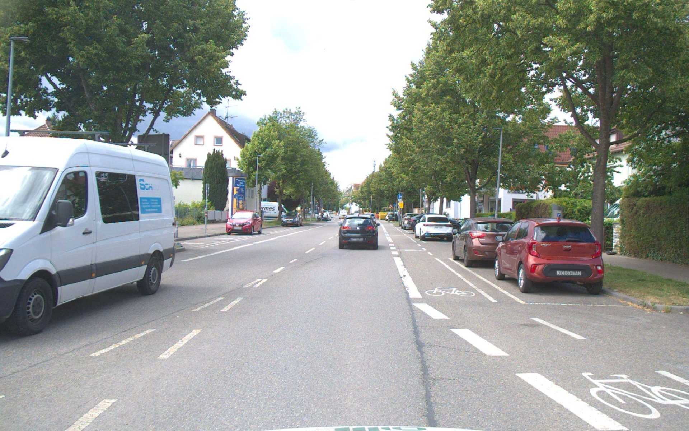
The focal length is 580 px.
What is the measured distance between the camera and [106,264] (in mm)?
9022

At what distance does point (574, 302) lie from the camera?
10.6 meters

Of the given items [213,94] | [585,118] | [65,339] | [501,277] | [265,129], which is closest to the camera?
[65,339]

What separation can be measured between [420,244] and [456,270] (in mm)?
13304

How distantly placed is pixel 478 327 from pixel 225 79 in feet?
49.9

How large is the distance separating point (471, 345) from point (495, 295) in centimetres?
459

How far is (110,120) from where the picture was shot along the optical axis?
19013 mm

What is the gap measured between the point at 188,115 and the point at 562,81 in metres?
14.0

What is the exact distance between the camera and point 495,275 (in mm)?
15211

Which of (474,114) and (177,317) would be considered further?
(474,114)

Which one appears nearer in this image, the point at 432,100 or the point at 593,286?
the point at 593,286

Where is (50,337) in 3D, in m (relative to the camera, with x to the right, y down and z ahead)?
(-3.78, 1.51, 7.31)

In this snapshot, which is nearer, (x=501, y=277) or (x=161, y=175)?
(x=161, y=175)

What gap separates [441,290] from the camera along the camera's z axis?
12.1 metres

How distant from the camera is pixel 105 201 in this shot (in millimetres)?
8937

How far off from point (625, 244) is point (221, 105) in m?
16.2

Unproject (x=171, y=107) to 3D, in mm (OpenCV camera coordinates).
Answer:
(-6437, -3585, 20892)

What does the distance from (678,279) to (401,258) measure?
9.22m

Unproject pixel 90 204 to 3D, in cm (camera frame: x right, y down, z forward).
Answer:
(-362, -10, 808)

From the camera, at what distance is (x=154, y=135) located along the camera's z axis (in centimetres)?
2287

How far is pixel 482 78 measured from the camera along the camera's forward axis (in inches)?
622

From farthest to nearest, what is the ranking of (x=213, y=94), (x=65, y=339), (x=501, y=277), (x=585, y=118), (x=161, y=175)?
(x=213, y=94), (x=585, y=118), (x=501, y=277), (x=161, y=175), (x=65, y=339)

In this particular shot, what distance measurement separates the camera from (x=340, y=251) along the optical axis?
23.8 meters
